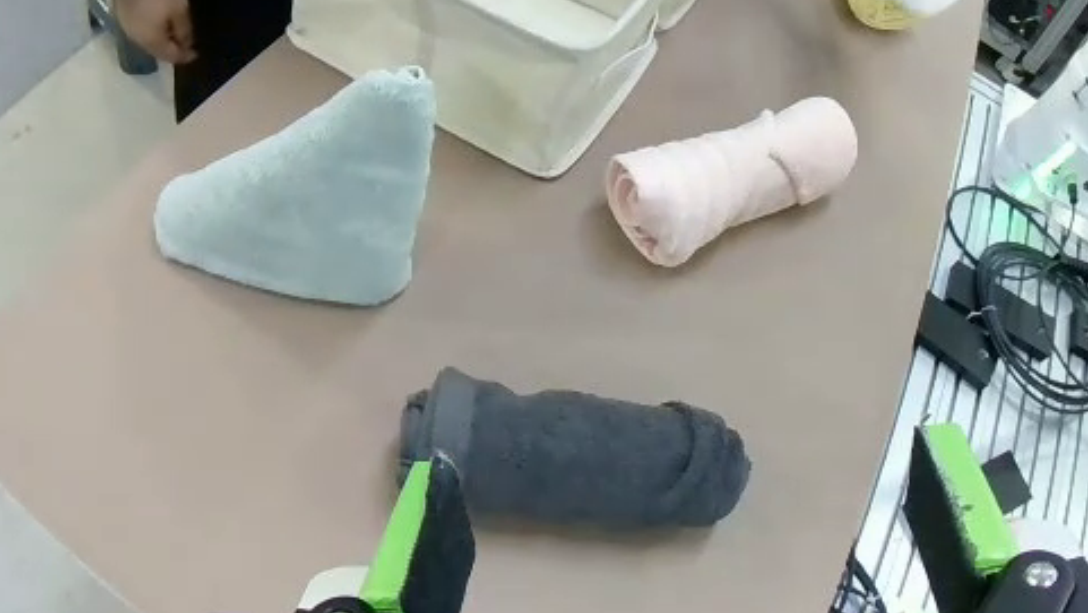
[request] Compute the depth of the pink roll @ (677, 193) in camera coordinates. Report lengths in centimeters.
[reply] roughly 57.4 centimeters
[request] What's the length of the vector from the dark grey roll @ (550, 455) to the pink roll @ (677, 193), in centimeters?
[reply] roughly 21.6 centimeters
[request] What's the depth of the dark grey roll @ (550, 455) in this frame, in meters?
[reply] roughly 0.442 meters
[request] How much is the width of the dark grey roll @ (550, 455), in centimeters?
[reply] roughly 7.5 centimeters
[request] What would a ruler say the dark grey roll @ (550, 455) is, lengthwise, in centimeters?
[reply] roughly 20.6 centimeters
